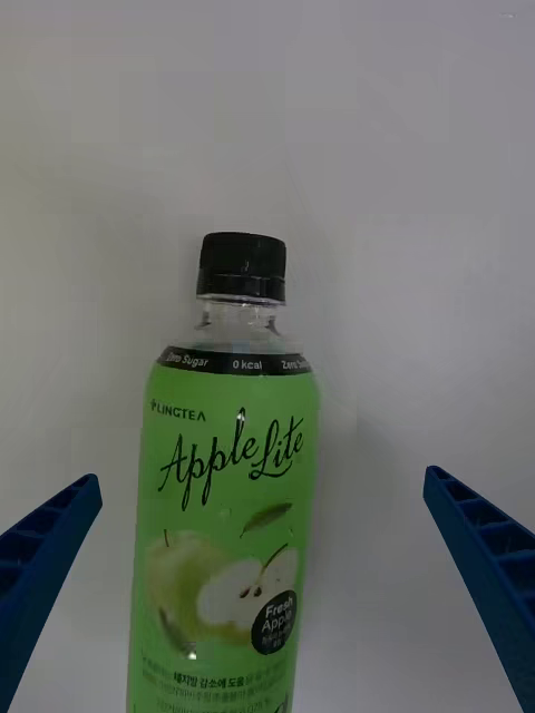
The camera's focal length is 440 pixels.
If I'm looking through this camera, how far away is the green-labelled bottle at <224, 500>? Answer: Depth: 5.1 in.
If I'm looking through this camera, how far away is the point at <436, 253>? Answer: Depth: 7.0 in.
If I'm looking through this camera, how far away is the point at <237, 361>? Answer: Depth: 5.1 in.
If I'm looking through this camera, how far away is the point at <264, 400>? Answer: Depth: 5.0 in.
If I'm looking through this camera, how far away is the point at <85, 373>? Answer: Depth: 7.5 in.
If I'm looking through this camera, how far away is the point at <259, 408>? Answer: Depth: 5.0 in.
